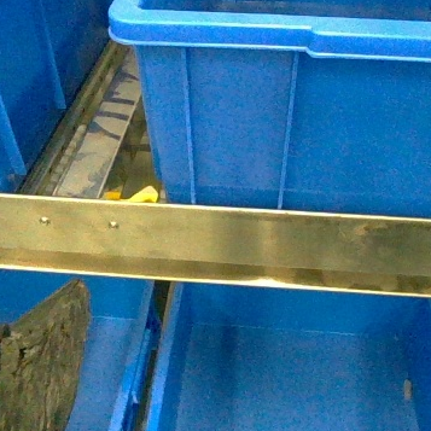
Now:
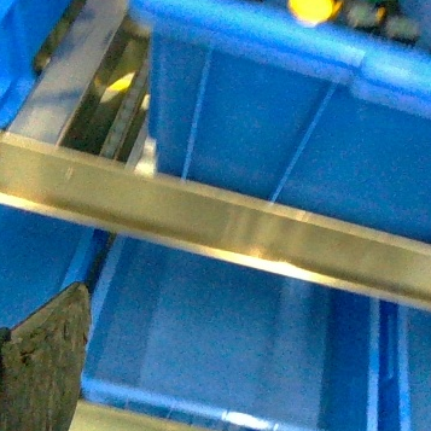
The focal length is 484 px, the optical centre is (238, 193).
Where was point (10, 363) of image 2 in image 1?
on the gripper
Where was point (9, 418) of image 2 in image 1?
on the gripper
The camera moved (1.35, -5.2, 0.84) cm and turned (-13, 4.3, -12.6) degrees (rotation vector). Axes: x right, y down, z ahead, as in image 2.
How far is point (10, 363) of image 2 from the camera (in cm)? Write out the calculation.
Match in image 1: it moves with the camera, so can't triangulate
Depth ~ 7.4 cm
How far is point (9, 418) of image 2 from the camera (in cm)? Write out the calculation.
Match in image 1: it moves with the camera, so can't triangulate
Depth ~ 7.2 cm
